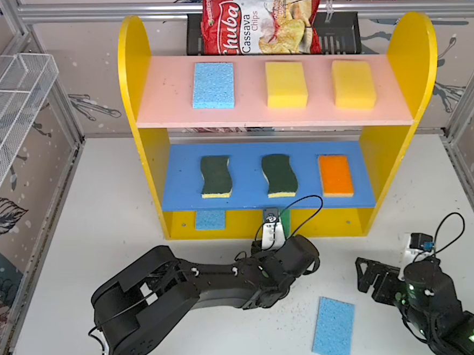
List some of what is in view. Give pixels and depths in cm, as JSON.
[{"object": "orange sponge", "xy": [336, 172], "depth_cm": 93.3}, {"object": "red cassava chips bag", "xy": [232, 24], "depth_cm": 89.0}, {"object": "yellow shelf with coloured boards", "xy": [219, 141], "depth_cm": 125.4}, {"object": "black wire basket", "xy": [335, 29], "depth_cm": 94.4}]
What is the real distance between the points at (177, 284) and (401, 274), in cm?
36.4
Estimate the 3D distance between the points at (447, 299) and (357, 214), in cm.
43.7
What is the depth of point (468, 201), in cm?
108.2
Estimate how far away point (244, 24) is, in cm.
88.8
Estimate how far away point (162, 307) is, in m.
0.48
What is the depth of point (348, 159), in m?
0.96
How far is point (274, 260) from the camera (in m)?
0.72
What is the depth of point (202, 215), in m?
1.02
